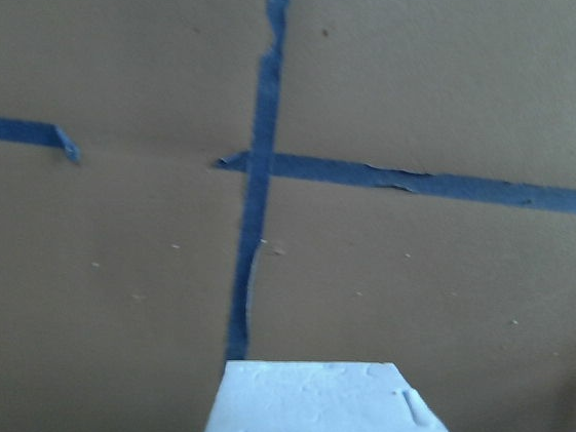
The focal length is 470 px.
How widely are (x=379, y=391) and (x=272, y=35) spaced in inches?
6.07

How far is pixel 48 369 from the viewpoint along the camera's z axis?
0.201 metres

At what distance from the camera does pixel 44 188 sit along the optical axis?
202mm

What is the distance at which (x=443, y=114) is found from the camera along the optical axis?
201mm

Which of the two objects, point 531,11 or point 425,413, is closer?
point 425,413

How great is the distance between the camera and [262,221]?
201 millimetres

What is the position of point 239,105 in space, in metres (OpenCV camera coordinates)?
(-0.021, -0.047, 0.202)

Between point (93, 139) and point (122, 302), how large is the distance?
0.071 meters

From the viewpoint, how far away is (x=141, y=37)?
20.2 cm

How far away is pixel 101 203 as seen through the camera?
20.2 cm

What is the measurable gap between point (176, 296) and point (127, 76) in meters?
0.096

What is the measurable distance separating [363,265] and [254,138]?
7.1 centimetres

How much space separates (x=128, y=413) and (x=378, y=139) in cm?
15.8

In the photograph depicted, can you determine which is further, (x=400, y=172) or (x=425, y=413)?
(x=400, y=172)

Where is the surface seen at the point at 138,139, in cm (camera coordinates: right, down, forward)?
(-6.4, -3.3, 20.2)

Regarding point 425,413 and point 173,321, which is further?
point 173,321

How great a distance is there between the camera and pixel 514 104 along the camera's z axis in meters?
0.201

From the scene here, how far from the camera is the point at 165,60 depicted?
0.202m

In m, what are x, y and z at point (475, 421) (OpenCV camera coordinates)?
(0.078, 0.086, 0.200)

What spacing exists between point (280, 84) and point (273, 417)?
0.146 meters

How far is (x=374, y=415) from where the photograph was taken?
92 millimetres
